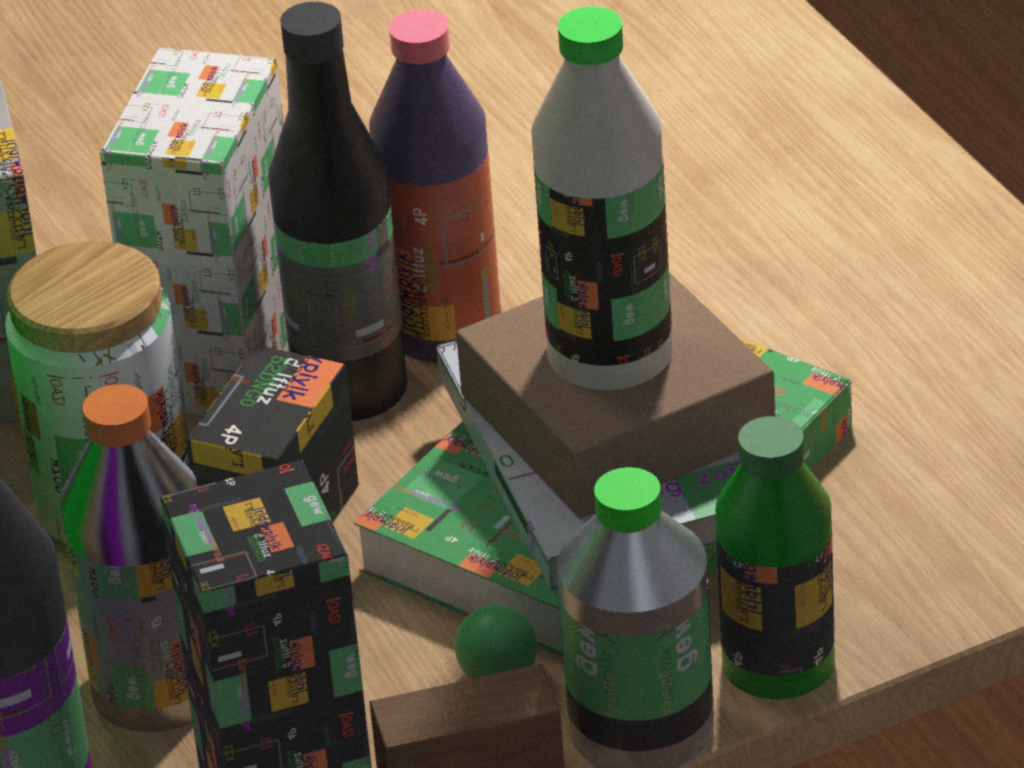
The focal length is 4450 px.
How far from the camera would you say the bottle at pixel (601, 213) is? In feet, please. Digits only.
6.9
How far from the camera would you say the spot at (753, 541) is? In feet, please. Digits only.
6.8
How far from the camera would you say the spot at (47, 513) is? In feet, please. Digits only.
7.3
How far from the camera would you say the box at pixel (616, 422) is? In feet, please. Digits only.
7.0
